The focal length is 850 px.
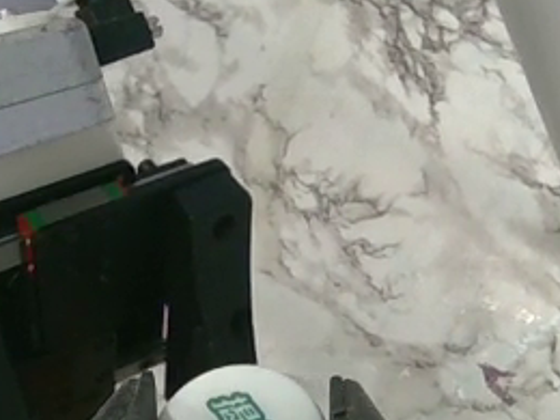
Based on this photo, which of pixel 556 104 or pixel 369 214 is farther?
pixel 369 214

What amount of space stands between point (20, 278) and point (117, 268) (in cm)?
2.7

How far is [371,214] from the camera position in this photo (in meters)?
0.515

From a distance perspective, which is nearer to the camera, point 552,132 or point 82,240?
point 82,240

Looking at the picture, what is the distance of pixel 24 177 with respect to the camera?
21.9 cm

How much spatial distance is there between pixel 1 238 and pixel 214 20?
1.521 ft

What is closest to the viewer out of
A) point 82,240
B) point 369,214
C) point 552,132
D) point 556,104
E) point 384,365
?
point 82,240

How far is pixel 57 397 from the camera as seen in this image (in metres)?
0.256

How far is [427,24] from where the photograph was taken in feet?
1.831

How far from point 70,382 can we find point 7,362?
4.9 cm

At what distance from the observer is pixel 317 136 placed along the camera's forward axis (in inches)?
22.07

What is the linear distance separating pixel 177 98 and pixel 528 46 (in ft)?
1.383

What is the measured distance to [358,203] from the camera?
52.3cm

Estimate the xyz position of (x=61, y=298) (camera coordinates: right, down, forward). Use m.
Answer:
(-0.060, 0.025, 0.233)

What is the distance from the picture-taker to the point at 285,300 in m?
0.517

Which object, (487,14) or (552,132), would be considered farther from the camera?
(487,14)

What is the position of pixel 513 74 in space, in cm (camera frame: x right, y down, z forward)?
(13.9, -8.0, 51.1)

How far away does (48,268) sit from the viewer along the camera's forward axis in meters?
0.224

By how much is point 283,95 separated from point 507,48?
0.153 meters

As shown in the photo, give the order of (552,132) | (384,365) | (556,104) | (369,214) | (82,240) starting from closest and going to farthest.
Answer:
(82,240) < (556,104) < (552,132) < (384,365) < (369,214)

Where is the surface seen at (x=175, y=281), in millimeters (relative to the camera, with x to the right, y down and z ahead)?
(-31, 21, 248)

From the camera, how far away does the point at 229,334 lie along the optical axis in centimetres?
24.9

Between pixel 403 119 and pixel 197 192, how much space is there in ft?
1.054
